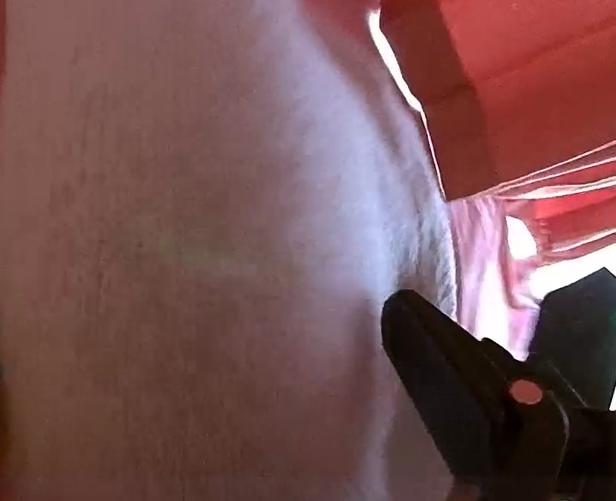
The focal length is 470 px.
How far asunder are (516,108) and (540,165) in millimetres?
68

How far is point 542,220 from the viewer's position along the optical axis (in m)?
0.981

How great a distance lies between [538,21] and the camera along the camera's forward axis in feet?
1.278

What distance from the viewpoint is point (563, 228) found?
3.150ft

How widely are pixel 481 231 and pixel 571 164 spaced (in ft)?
0.667

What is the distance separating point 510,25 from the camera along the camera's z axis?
40.0 centimetres

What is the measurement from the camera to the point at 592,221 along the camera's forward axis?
91.7cm

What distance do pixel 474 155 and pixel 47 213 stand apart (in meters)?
0.486

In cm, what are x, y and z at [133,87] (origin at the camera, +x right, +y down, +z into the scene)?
(-6.3, -6.0, 15.6)

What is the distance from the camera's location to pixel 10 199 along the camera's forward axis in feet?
0.381

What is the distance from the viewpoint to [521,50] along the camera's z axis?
1.399 feet

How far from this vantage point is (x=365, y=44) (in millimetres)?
402

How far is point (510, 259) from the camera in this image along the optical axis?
3.032 feet

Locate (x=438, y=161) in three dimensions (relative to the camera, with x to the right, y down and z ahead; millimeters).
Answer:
(158, -99, 539)

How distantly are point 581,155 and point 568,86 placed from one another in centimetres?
7.5

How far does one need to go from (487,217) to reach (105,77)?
2.176 ft

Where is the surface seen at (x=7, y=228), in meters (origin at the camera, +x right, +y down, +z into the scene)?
(-0.085, -0.004, 0.115)
